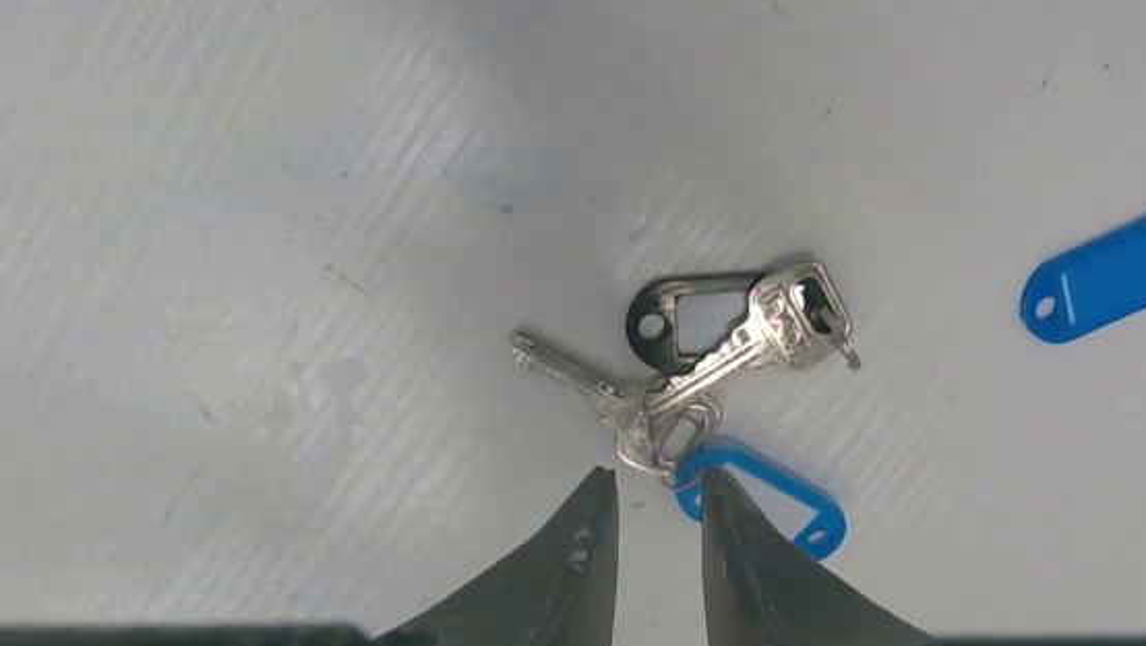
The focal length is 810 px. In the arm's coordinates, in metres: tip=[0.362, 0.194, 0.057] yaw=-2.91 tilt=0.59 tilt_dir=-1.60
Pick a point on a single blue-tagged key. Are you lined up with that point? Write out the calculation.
Single blue-tagged key: at (1118, 274)
Where the gripper would land: (628, 409)
Error right in the image ≈ 0.121 m
Error up in the image ≈ 0.028 m
Image right, in the arm's axes = (cos(yaw), sin(yaw)) = (cos(-2.91), sin(-2.91)) = (-0.973, -0.230)
Image up, in the arm's axes = (-sin(yaw), cos(yaw)) = (0.230, -0.973)
Move = error right * image right + error up * image up = 0.121 * (-0.973, -0.230) + 0.028 * (0.230, -0.973) = (-0.111, -0.055) m
Goal = tip + move = (0.362, 0.194) + (-0.111, -0.055) = (0.251, 0.139) m
Distance to move = sqrt((-0.111)^2 + (-0.055)^2) = 0.124 m
Lined up (within 0.02 m)? 0.124 >= 0.02, so no
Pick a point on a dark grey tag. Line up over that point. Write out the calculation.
Dark grey tag: at (681, 315)
Where the gripper would land: (628, 409)
Error right in the image ≈ 0.012 m
Error up in the image ≈ 0.022 m
Image right, in the arm's axes = (cos(yaw), sin(yaw)) = (cos(-2.91), sin(-2.91)) = (-0.973, -0.230)
Image up, in the arm's axes = (-sin(yaw), cos(yaw)) = (0.230, -0.973)
Move = error right * image right + error up * image up = 0.012 * (-0.973, -0.230) + 0.022 * (0.230, -0.973) = (-0.007, -0.024) m
Goal = tip + move = (0.362, 0.194) + (-0.007, -0.024) = (0.355, 0.170) m
Distance to move = sqrt((-0.007)^2 + (-0.024)^2) = 0.025 m
Lined up to begin with (within 0.02 m)? 0.025 >= 0.02, so no
